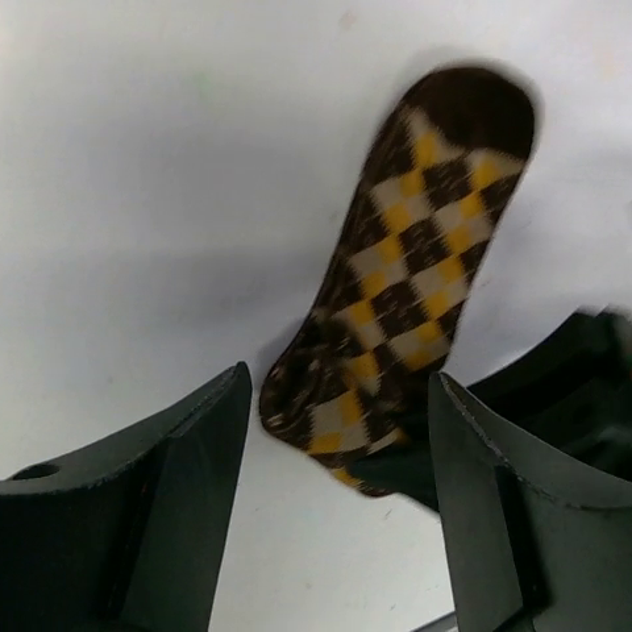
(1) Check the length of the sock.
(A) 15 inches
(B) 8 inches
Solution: B
